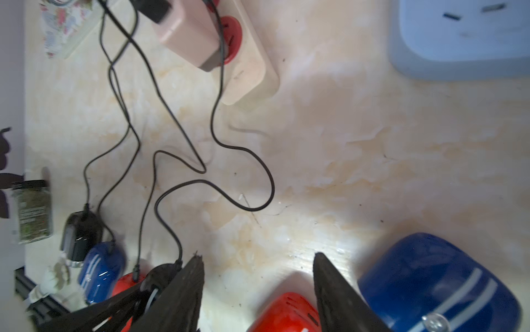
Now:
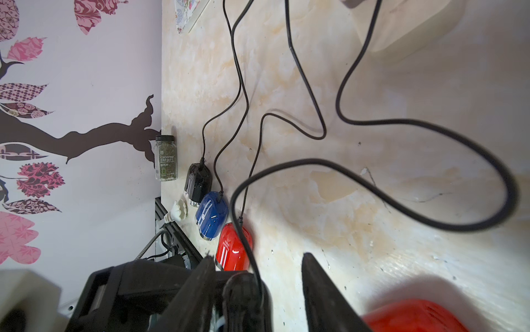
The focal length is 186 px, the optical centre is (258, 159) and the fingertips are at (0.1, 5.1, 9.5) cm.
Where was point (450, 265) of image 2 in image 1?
[298, 258]
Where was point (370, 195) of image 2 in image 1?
[246, 215]
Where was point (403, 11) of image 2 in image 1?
[240, 79]
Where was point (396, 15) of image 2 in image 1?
[237, 81]
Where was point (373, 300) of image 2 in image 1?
[259, 306]
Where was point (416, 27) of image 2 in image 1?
[249, 91]
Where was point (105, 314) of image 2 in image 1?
out of view
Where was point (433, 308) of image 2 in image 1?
[291, 297]
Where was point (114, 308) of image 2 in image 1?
out of view
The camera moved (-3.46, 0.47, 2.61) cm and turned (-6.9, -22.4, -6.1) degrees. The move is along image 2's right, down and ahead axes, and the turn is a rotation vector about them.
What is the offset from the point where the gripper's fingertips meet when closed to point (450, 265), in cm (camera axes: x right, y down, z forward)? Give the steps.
Match in image 1: (298, 258)
Lens distortion: small
With the camera's turn undone = (298, 258) rotated by (6.9, 22.4, 6.1) degrees = (368, 252)
Parallax in x = 368 - 450 = -82 px
Pixels from centre = 368 - 258 = 110 px
Depth = (focal length × move right - pixels from centre × move ahead) / parallax = (186 × (-3.46) - 110 × 2.61) / (-82) = (-643.56 - 287.1) / (-82) = -930.66 / (-82) = 11.3 cm
Right of the camera ≈ 11.7 cm
Down from the camera ≈ 5.9 cm
From the fingertips = (right, down, depth) - fingertips = (11.7, 5.9, 11.3) - (0.1, 5.1, 9.5) = (11.6, 0.8, 1.8) cm
Between the fingers? no
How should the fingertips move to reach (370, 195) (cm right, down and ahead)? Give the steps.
Match in image 1: (246, 215)
Lens distortion: small
With the camera's turn undone = (246, 215) rotated by (6.9, 22.4, 6.1) degrees = (315, 195)
Parallax in x = 315 - 370 = -55 px
Pixels from centre = 315 - 258 = 57 px
Depth = (focal length × move right - pixels from centre × move ahead) / parallax = (186 × (-3.46) - 57 × 2.61) / (-55) = (-643.56 - 148.77) / (-55) = -792.33 / (-55) = 14.4 cm
Right of the camera ≈ 8.7 cm
Down from the camera ≈ 2.6 cm
From the fingertips = (right, down, depth) - fingertips = (8.7, 2.6, 14.4) - (0.1, 5.1, 9.5) = (8.6, -2.5, 4.9) cm
Between the fingers? no
